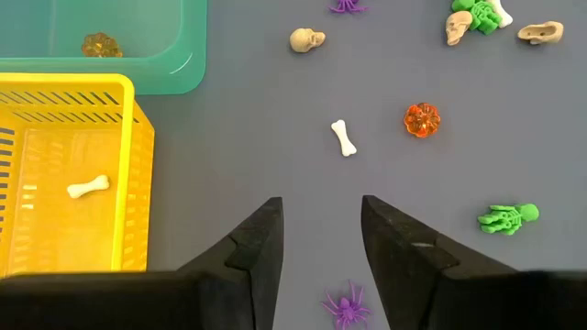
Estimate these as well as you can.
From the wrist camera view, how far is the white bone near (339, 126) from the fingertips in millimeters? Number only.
108
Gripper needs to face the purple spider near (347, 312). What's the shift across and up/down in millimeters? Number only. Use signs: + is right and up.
[+25, -101]
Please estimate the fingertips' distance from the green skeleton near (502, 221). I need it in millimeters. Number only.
153
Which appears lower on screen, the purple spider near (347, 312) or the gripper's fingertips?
the purple spider near (347, 312)
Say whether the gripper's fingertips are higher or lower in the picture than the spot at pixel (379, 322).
higher
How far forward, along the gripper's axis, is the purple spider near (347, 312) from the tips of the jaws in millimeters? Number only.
50
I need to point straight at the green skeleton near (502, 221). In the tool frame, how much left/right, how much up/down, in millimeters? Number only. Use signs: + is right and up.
[+127, -47]
